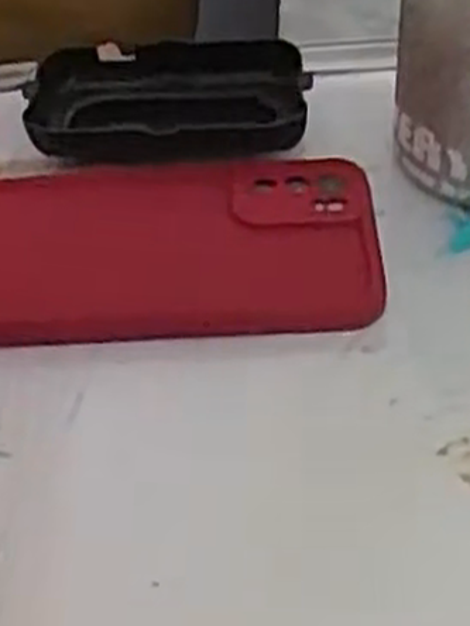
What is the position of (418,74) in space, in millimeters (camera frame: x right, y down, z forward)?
(64, -84, 386)

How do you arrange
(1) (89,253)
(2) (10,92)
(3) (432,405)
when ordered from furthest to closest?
(2) (10,92), (1) (89,253), (3) (432,405)

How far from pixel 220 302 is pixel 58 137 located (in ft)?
0.364

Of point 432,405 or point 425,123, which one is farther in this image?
point 425,123

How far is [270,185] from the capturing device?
41.2cm

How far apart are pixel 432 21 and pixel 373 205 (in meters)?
0.074

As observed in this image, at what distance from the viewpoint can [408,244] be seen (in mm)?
408

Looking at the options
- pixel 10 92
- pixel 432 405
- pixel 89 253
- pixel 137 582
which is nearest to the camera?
pixel 137 582

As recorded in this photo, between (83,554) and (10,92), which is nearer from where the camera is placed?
(83,554)

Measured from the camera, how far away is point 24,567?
0.333 metres

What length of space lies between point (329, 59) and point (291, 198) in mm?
103

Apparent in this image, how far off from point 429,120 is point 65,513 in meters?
0.187

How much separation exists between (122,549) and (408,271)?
0.145m

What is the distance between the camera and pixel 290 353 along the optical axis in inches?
14.88

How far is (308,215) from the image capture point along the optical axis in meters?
0.398

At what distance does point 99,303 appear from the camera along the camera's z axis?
1.231 ft

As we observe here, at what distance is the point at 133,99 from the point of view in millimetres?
455

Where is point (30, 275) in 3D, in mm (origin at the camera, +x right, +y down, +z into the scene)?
(-73, -13, 387)

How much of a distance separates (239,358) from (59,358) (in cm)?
6.2

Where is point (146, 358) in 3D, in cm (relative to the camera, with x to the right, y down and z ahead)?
(-3.1, 1.6, 38.2)

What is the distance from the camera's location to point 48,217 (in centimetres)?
41.2

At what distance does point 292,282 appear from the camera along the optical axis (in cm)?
37.1

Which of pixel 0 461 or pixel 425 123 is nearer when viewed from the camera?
pixel 0 461
